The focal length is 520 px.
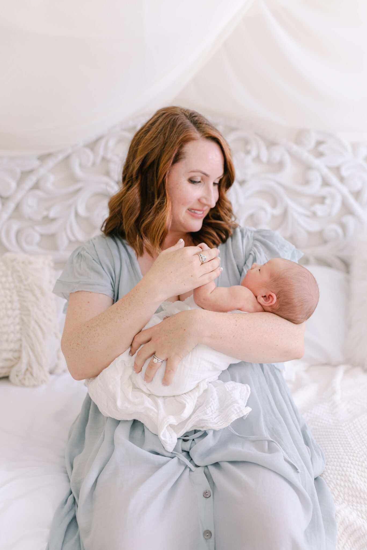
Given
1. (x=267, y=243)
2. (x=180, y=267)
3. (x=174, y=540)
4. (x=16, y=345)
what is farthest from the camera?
(x=16, y=345)

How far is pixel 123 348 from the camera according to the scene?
131 cm

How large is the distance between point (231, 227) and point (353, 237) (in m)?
0.92

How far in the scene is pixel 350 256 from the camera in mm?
2348

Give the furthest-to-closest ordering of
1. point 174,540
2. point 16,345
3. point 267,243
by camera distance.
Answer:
1. point 16,345
2. point 267,243
3. point 174,540

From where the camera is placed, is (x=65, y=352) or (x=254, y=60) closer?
(x=65, y=352)

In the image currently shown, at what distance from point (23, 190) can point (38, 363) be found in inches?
29.7

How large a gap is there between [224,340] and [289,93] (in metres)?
1.22

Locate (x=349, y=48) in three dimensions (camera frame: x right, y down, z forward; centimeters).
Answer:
(62, -85, 188)

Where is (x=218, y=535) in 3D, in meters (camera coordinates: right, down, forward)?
(0.08, 0.56, 1.13)

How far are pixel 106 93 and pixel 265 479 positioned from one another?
1.41 m

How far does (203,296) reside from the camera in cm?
138

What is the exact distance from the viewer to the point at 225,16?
5.62 ft

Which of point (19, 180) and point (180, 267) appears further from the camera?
point (19, 180)

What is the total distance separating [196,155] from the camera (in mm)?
1510

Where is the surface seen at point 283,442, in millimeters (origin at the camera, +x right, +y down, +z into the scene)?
(244, 408, 1271)

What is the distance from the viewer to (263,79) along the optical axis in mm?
2024

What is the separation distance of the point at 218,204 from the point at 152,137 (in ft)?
1.02

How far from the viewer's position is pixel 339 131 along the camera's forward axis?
2.25 meters

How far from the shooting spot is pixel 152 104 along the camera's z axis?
209 centimetres

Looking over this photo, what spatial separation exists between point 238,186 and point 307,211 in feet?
1.11

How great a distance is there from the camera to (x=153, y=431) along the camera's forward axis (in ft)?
4.11
